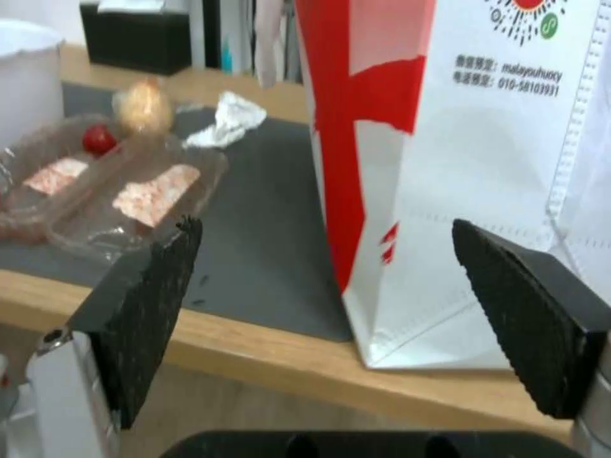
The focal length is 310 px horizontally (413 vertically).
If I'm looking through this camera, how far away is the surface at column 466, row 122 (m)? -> 0.183 metres or so.
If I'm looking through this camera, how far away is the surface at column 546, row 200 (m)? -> 0.197 metres or so.
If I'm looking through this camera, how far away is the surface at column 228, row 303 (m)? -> 0.269 metres or so.
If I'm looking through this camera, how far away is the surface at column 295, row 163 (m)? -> 0.477 metres or so.
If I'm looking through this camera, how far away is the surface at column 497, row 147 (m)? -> 0.187 metres or so.
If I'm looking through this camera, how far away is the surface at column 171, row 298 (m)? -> 0.101 metres or so.
